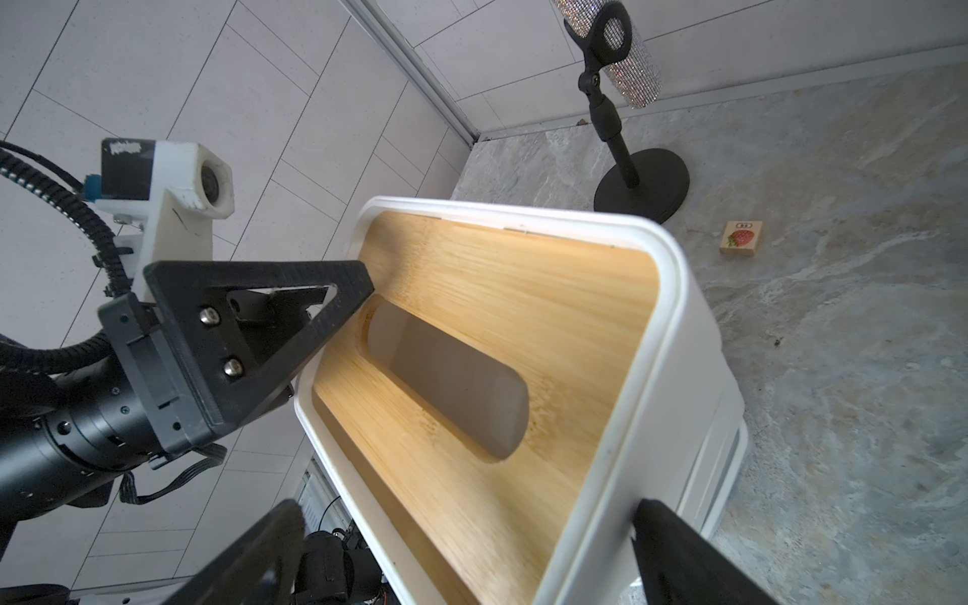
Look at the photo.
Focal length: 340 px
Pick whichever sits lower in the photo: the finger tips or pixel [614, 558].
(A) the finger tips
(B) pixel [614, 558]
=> B
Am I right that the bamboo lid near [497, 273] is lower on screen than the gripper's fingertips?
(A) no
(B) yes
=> A
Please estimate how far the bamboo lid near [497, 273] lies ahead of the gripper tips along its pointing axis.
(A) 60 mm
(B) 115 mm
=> A
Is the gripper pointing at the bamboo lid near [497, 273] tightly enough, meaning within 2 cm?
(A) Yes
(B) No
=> B
